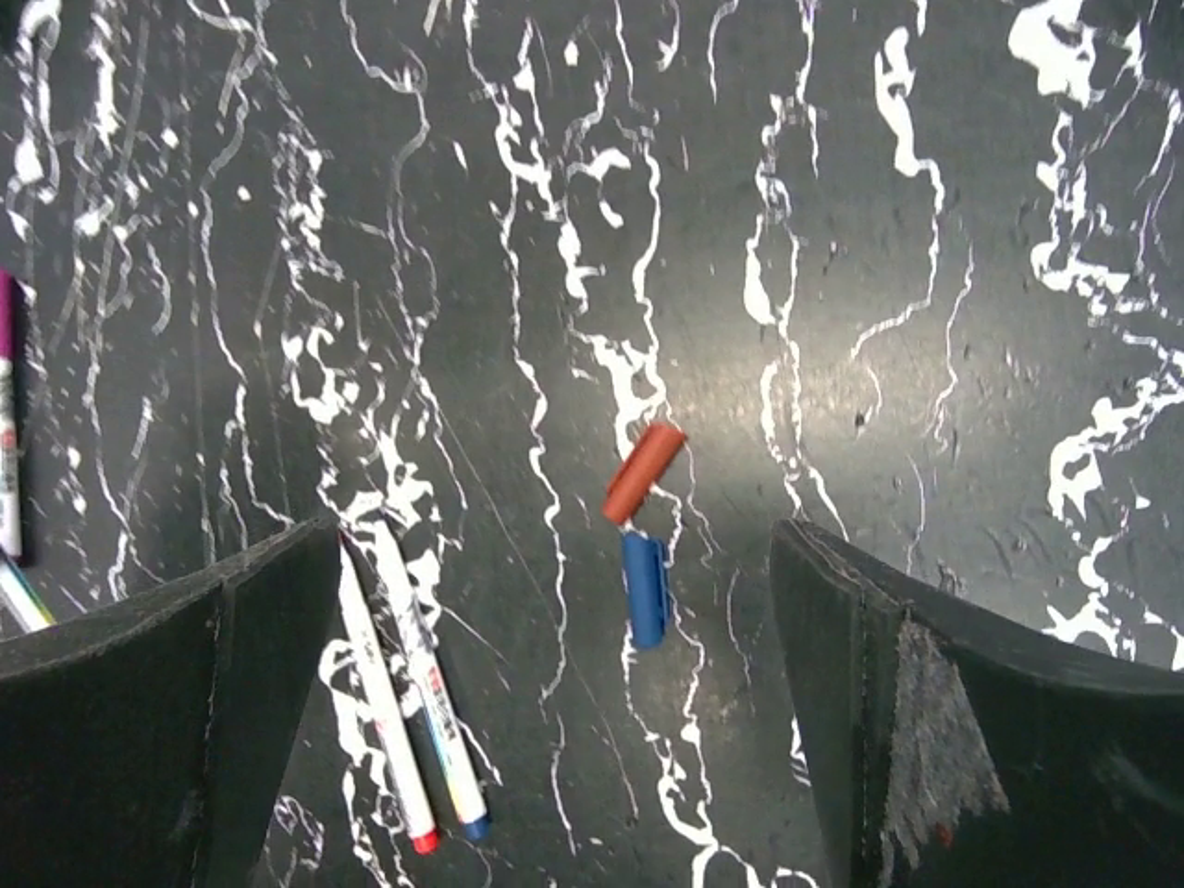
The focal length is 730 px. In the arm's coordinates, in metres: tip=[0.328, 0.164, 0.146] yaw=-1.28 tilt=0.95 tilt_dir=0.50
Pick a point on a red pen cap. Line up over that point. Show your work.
Red pen cap: at (642, 472)
Where the gripper would land: (655, 510)
Offset right in the picture ≈ -0.003 m
Offset up in the picture ≈ 0.014 m
Picture right, in the arm's axes = (cos(yaw), sin(yaw)) = (cos(-1.28), sin(-1.28)) = (0.287, -0.958)
Picture up, in the arm's axes = (-sin(yaw), cos(yaw)) = (0.958, 0.287)
Move = offset right * picture right + offset up * picture up = -0.003 * (0.287, -0.958) + 0.014 * (0.958, 0.287) = (0.013, 0.007) m
Goal = tip + move = (0.328, 0.164) + (0.013, 0.007) = (0.341, 0.171) m
Length of the move = sqrt(0.013^2 + 0.007^2) = 0.015 m
Lined up already (within 0.02 m)? 0.015 < 0.02, so yes
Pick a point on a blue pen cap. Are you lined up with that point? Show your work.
Blue pen cap: at (646, 589)
Where the gripper would land: (655, 510)
Offset right in the picture ≈ -0.001 m
Offset up in the picture ≈ -0.029 m
Picture right, in the arm's axes = (cos(yaw), sin(yaw)) = (cos(-1.28), sin(-1.28)) = (0.287, -0.958)
Picture up, in the arm's axes = (-sin(yaw), cos(yaw)) = (0.958, 0.287)
Move = offset right * picture right + offset up * picture up = -0.001 * (0.287, -0.958) + (-0.029) * (0.958, 0.287) = (-0.028, -0.007) m
Goal = tip + move = (0.328, 0.164) + (-0.028, -0.007) = (0.300, 0.157) m
Length of the move = sqrt((-0.028)^2 + (-0.007)^2) = 0.029 m
Lined up (within 0.02 m)? 0.029 >= 0.02, so no
